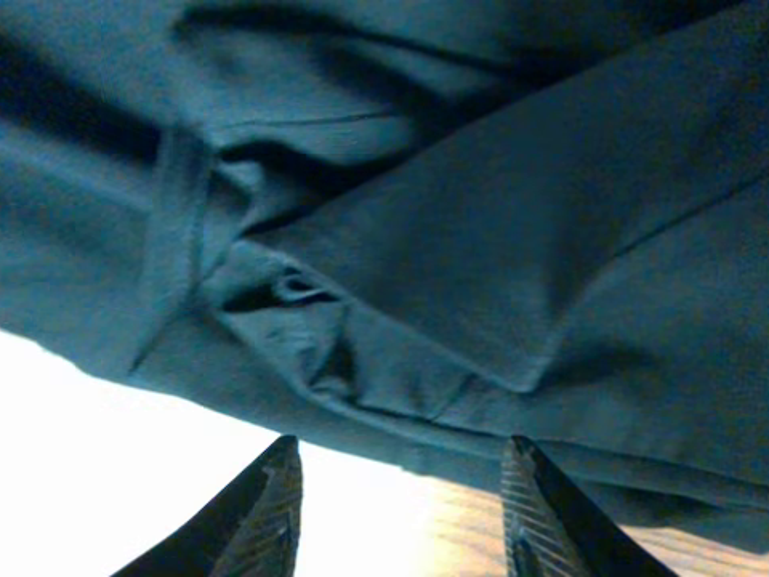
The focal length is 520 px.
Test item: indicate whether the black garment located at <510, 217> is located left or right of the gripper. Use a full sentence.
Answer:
Compared with the jaws, the black garment located at <510, 217> is off to the right.
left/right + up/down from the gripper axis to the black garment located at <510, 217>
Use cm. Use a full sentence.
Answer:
To center the black garment located at <510, 217> on the tool axis, the gripper moves 2.5 centimeters to the right and 3.5 centimeters up.
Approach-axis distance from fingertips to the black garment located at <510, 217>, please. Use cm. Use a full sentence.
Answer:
Along the gripper's pointing direction, the black garment located at <510, 217> lies ahead of the fingertips by 4.5 centimeters.
